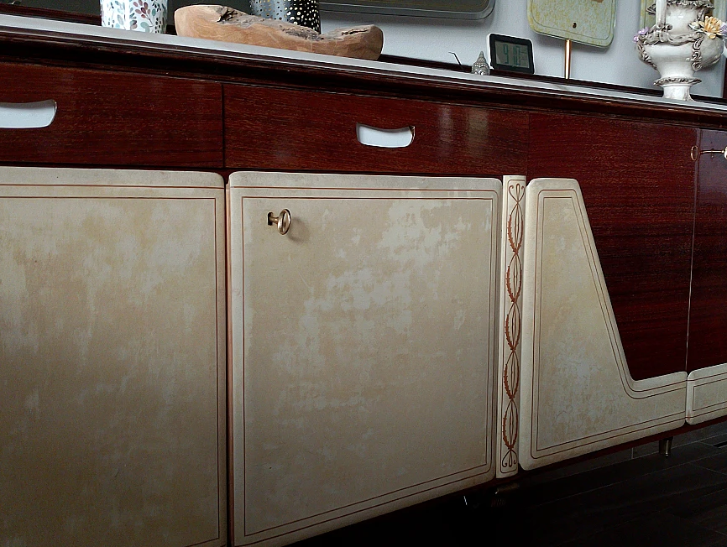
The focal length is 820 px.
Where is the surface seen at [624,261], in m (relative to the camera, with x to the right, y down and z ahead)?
(0.39, -0.02, 1.21)

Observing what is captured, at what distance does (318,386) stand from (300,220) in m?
0.18

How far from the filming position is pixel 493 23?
1653 millimetres

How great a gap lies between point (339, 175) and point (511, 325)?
0.33 meters

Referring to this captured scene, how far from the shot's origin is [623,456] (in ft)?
6.57

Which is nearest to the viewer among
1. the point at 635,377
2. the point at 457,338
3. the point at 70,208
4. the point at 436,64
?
the point at 70,208

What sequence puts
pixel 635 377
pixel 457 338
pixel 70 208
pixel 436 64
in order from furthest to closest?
pixel 436 64 > pixel 635 377 > pixel 457 338 > pixel 70 208

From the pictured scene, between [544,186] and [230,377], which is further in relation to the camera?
[544,186]

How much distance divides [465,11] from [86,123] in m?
0.99

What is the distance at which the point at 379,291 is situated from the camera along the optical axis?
0.95 meters

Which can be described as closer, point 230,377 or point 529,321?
point 230,377

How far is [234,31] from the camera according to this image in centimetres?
100

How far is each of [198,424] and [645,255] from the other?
74cm

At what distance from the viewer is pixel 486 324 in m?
1.05

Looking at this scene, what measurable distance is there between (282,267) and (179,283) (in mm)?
112

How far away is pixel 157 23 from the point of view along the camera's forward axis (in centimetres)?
105

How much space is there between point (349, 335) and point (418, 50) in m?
0.81

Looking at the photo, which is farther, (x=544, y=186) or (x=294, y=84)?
(x=544, y=186)

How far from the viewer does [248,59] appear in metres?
0.84

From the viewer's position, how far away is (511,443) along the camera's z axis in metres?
1.10

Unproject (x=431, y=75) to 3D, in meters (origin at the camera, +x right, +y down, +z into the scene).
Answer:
(0.08, -0.24, 0.98)

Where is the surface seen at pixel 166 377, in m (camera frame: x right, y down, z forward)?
(-0.19, 0.10, 0.81)

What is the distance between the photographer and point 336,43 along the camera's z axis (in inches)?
41.3
